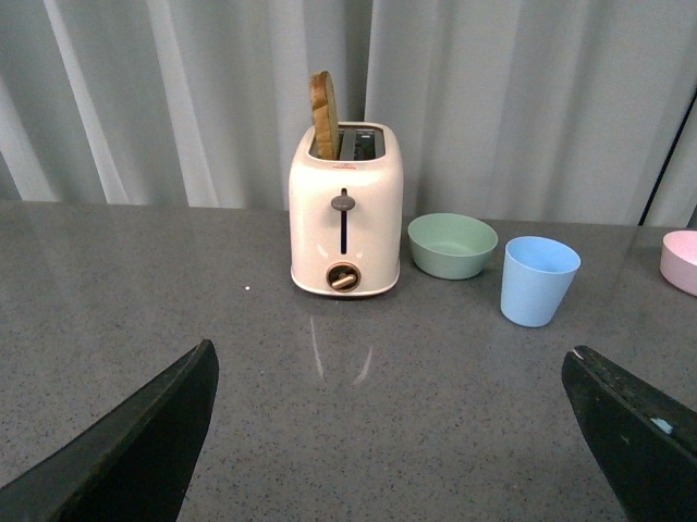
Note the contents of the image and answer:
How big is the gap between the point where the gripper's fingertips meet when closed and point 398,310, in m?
0.421

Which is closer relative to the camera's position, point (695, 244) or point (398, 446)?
point (398, 446)

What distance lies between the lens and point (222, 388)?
1.343ft

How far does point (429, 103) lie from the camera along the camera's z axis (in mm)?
658

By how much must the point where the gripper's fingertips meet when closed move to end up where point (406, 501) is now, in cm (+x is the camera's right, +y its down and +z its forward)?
(3.4, 15.2, 21.7)

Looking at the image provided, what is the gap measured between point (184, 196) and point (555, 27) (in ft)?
2.085

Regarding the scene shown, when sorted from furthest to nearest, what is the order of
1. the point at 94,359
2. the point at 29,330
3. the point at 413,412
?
1. the point at 29,330
2. the point at 94,359
3. the point at 413,412

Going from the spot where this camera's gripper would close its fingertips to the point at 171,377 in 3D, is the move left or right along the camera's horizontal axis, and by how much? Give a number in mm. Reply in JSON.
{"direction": "left", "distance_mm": 43}

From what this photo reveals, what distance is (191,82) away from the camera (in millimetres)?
624

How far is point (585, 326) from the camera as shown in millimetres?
500

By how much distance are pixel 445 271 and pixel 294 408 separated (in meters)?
0.271

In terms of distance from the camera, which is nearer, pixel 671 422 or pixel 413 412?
pixel 671 422

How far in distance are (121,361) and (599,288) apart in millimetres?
579

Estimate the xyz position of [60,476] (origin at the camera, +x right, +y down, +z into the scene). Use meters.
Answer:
(-0.041, 0.030, 0.061)

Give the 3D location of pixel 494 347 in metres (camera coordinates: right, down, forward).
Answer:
(0.158, 0.086, 0.465)

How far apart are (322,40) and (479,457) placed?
539 mm

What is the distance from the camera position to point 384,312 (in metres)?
0.514

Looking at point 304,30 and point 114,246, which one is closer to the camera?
point 304,30

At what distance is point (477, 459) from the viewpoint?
0.349 meters

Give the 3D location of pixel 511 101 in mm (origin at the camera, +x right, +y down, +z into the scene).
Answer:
(239, -242, 632)

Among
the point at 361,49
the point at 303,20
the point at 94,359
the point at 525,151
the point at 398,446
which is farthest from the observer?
the point at 525,151

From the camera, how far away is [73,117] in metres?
0.704

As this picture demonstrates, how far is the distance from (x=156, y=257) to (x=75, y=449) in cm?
60.2

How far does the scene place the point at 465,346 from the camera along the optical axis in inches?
18.34

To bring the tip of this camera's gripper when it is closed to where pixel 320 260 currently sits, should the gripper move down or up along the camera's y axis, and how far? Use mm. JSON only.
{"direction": "up", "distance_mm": 29}

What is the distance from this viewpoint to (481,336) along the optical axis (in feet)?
1.576

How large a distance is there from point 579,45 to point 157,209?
2.328 feet
